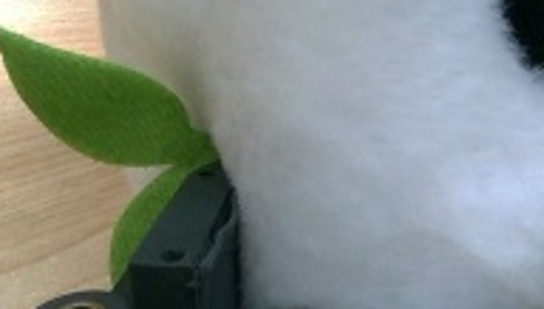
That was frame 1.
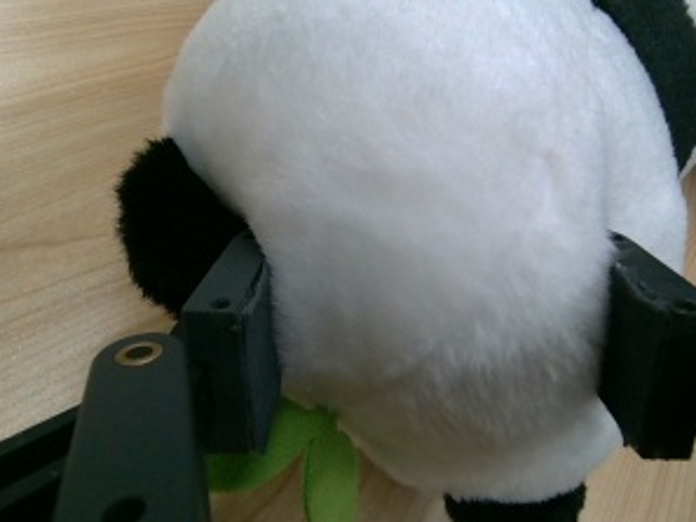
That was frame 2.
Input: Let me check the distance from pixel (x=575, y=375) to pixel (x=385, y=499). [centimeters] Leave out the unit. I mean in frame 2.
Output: 8.3
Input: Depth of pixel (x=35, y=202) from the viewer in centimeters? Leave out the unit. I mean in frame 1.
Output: 13.7
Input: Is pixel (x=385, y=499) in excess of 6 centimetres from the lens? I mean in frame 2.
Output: yes
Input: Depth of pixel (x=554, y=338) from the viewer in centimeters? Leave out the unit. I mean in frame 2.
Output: 8.0
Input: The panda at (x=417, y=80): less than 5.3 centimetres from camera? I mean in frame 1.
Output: no
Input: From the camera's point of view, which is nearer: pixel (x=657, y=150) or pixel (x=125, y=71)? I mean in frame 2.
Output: pixel (x=657, y=150)
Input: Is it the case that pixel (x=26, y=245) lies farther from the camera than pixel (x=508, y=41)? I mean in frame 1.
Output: yes
